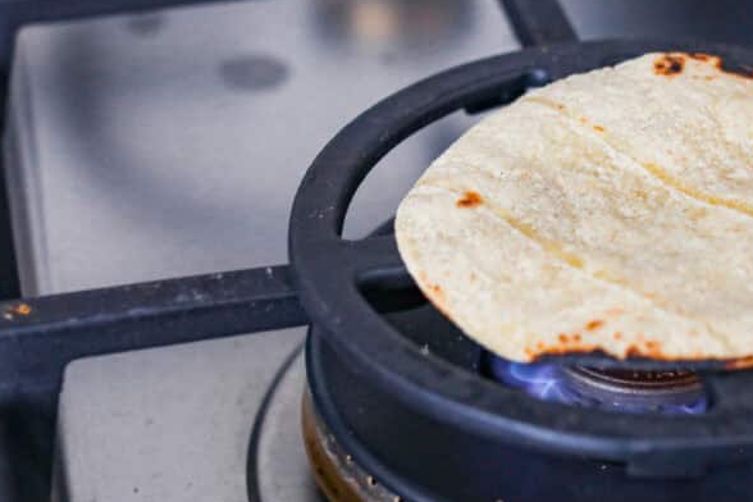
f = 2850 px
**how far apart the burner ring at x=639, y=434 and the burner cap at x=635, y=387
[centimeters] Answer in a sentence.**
It comes to 8.0 cm.

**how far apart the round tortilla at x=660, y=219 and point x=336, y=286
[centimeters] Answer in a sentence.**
It comes to 9.3 cm.

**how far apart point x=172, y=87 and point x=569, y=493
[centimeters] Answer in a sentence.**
It comes to 30.6 cm.

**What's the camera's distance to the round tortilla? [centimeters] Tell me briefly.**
Close to 77.0 cm.

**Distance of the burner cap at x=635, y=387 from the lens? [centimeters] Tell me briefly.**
Roughly 76.6 cm.

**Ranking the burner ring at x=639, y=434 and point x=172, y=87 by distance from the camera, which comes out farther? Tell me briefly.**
Point x=172, y=87, I'd say.

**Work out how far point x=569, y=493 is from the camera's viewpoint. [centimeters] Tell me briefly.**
Looks like 73.7 cm.

